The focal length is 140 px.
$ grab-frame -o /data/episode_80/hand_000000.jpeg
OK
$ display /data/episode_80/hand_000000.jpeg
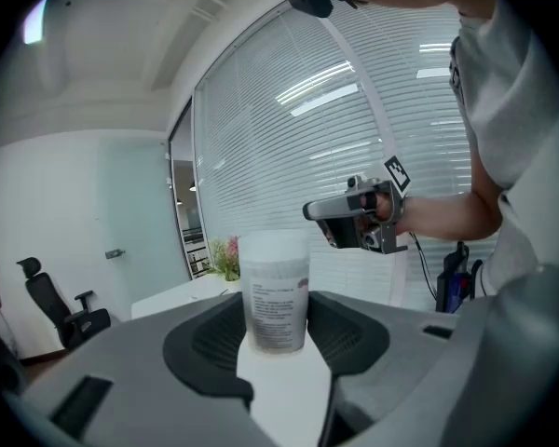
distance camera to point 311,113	42.0 cm
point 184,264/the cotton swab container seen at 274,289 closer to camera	the cotton swab container seen at 274,289
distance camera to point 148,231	126.5 cm
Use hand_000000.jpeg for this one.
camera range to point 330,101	37.1 cm
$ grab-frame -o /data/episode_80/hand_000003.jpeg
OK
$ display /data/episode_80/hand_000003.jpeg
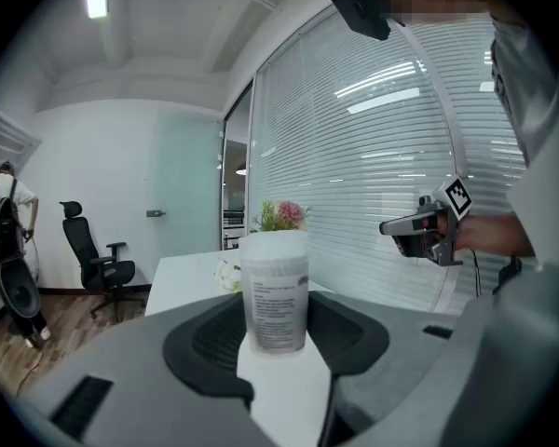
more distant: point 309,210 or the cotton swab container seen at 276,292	point 309,210
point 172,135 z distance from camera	130.0 cm
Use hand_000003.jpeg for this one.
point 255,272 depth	7.8 cm
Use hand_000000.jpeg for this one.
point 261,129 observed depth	55.7 cm
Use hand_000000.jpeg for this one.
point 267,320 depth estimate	7.4 cm
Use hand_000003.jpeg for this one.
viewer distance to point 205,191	165.7 cm
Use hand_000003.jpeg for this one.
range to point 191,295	42.1 cm
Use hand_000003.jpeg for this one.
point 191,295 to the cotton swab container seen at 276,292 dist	51.4 cm
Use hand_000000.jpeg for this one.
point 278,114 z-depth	49.7 cm
